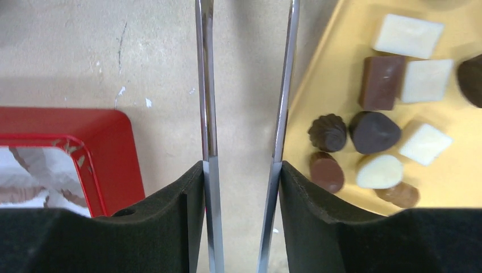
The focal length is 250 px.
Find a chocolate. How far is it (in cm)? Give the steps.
Pixel: (375, 133)
Opposite edges: (351, 138), (395, 123)
Size in pixels = sqrt((395 - 351)**2 + (138 - 123)**2) = 46 px
Physical size ~ 3.1 cm
Depth = focal length * physical size / size in pixels = 250 * 3.1 / 46 = 16.8 cm
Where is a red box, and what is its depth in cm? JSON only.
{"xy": [89, 132], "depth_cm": 15.8}
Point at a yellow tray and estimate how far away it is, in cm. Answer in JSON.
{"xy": [447, 181], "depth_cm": 20.6}
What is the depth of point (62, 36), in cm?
17.6
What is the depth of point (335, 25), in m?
0.162
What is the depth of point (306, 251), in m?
0.080
